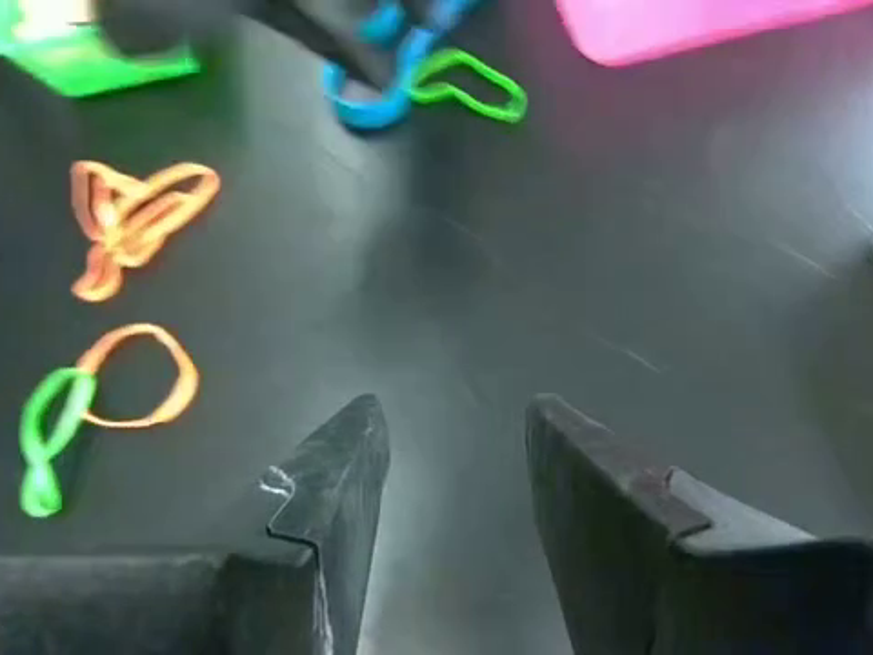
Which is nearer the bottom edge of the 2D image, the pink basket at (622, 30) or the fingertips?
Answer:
the fingertips
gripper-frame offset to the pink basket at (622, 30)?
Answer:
0.115 m right / 0.095 m up / 0.287 m forward
